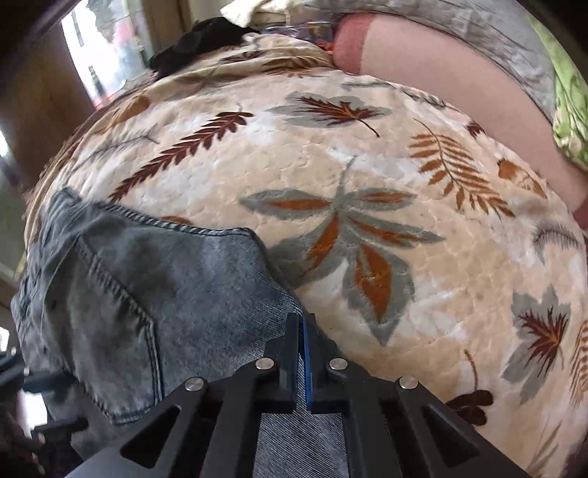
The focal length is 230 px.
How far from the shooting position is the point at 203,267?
0.132m

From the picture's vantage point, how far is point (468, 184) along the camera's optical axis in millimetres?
193

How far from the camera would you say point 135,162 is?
215 millimetres

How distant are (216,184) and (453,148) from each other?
11.76 inches

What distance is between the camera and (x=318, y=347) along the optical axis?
89 millimetres

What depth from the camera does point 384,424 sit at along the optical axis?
4.8 centimetres

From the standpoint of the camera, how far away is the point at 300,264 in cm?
16.0

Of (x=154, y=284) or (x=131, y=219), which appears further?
(x=131, y=219)

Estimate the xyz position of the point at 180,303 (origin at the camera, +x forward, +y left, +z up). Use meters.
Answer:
(0.123, 0.072, -0.027)

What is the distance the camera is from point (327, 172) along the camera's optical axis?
197 mm

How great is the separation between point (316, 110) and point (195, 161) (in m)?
0.167

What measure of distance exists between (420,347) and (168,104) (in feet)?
1.589

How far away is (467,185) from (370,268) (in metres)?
0.169

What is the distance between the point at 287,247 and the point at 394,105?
30.1 cm

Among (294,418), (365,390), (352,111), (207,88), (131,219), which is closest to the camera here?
(365,390)

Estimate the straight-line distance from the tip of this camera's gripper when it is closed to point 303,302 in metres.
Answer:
0.021

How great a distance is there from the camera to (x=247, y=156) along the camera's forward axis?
20.9 cm

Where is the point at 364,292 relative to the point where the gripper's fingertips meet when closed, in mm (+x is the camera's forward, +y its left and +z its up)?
(21, -45, 14)

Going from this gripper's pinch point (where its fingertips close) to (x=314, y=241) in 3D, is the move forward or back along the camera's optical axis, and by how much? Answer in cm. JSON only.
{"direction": "forward", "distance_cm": 3.8}

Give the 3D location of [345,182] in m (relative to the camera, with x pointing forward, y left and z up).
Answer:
(0.192, -0.043, 0.069)

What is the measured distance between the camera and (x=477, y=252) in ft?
0.523

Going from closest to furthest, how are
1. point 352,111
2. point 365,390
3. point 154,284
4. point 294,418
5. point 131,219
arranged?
point 365,390, point 294,418, point 154,284, point 131,219, point 352,111

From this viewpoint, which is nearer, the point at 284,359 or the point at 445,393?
the point at 284,359

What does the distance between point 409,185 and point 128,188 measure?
0.996 ft

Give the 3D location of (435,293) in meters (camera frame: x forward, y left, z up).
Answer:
(0.147, -0.104, -0.026)

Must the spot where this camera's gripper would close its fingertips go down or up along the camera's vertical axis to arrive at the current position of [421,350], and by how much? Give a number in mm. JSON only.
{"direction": "down", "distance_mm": 26}

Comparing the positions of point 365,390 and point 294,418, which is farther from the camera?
point 294,418
